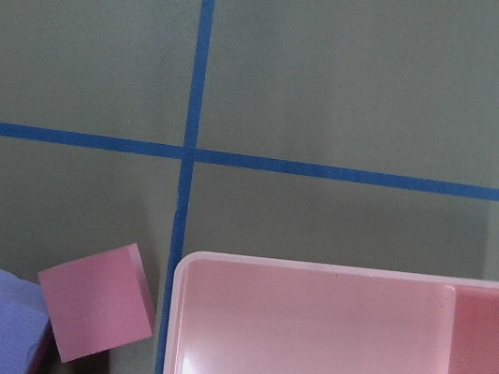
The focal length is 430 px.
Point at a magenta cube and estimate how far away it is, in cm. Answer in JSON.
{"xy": [98, 300], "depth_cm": 27.8}
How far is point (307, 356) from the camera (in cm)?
34.4
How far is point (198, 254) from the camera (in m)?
0.239
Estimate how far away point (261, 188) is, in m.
0.344
